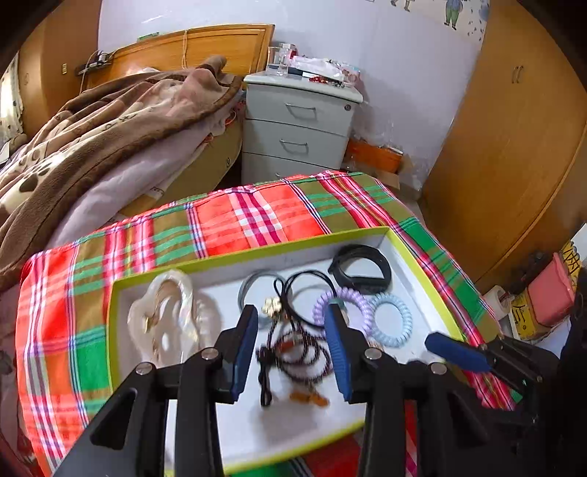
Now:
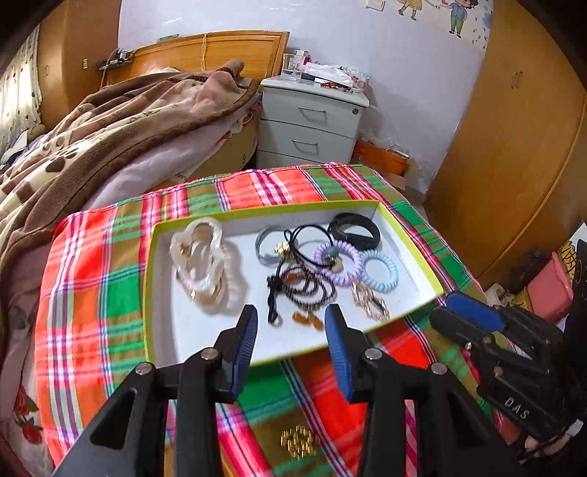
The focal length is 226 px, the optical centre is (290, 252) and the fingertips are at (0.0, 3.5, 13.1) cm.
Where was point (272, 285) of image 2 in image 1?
[262, 360]
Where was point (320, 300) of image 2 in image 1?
[322, 372]
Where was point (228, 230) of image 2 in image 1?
[203, 281]
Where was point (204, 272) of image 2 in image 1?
[178, 343]
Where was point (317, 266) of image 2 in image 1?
[318, 328]
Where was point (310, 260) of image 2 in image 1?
[309, 321]
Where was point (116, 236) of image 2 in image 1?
[77, 287]
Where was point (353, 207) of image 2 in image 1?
[358, 237]
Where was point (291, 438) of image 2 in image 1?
out of view
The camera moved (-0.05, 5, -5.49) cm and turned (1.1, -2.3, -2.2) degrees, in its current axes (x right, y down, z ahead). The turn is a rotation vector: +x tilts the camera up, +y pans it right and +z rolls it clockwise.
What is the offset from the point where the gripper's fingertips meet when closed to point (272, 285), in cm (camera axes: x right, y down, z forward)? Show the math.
Same point in image 1: (262, 360)
Lens distortion: too large to triangulate
Estimated depth ≈ 20.4 cm
Right of the camera = (x − centre x) × depth ÷ focal length = (272 − 290) × 20.4 ÷ 226 = -1.6 cm
Down from the camera = (y − centre y) × depth ÷ focal length = (285 − 252) × 20.4 ÷ 226 = 3.0 cm
Offset = (right, down, depth) − fingertips = (-1.6, 3.0, 20.4) − (0.0, 3.5, 13.1) = (-1.6, -0.5, 7.3) cm
Is that point where the fingertips would close? no
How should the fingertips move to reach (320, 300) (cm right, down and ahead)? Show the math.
Same point in image 1: (322, 372)
Lens distortion: too large to triangulate
Estimated depth ≈ 20.4 cm
Right of the camera = (x − centre x) × depth ÷ focal length = (320 − 290) × 20.4 ÷ 226 = 2.7 cm
Down from the camera = (y − centre y) × depth ÷ focal length = (300 − 252) × 20.4 ÷ 226 = 4.3 cm
Offset = (right, down, depth) − fingertips = (2.7, 4.3, 20.4) − (0.0, 3.5, 13.1) = (2.7, 0.8, 7.3) cm
Is that point where the fingertips would close? no
